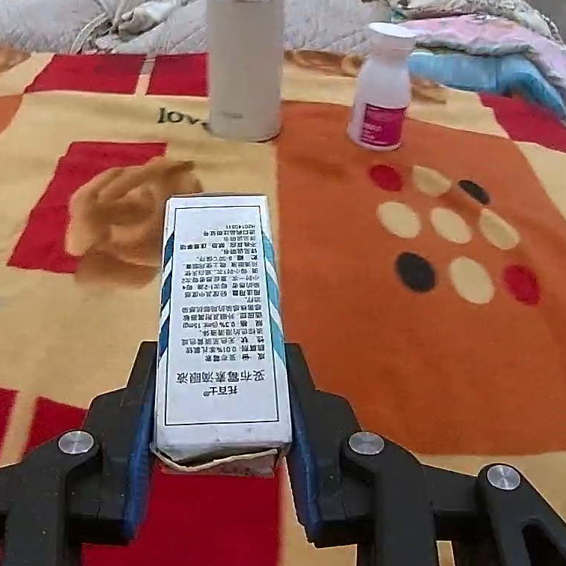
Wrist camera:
(1) If the left arm grips the white eye-drop carton at pixel 222,313 across its width and the right arm grips the beige thermos the same way, which arm's gripper is open wider, left arm or right arm?
Solution: right arm
(2) If the white eye-drop carton at pixel 222,313 rested centered on top of the beige thermos, would it hide the beige thermos from a camera looking straight down?
Solution: no
